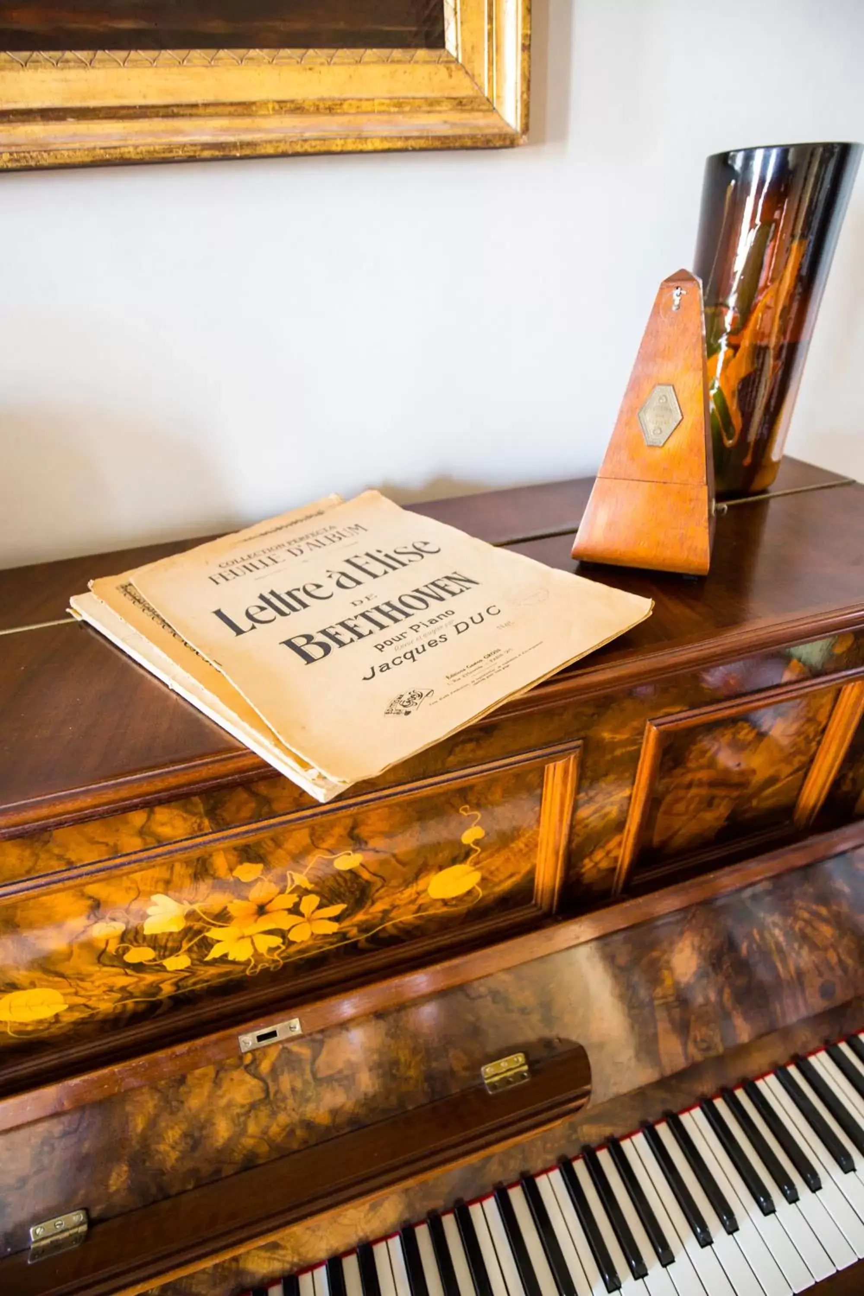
Query: depth from camera for the white piano key at pixel [805, 1196]
Measure in centimeters.
Result: 54.5 centimetres
Query: depth from camera for the black piano key at pixel [678, 1186]
Measure in centimeters.
Result: 53.6 centimetres
Query: depth from camera for the metronome pyramid body at pixel [658, 451]
Measure in centimeters.
Result: 52.4 centimetres
Query: depth from camera for the yellowed paper page at pixel [377, 627]
Measure in centimeters.
Result: 47.2 centimetres
Query: depth from camera for the wooden molding trim at pixel [639, 804]
Measure in centimeters.
Result: 53.3 centimetres
Query: depth from camera for the spot at pixel [383, 331]
Measure in centimeters.
Result: 65.3 centimetres
Query: Depth reading at the spot at pixel [7, 728] (centimeters)?
Result: 42.7 centimetres
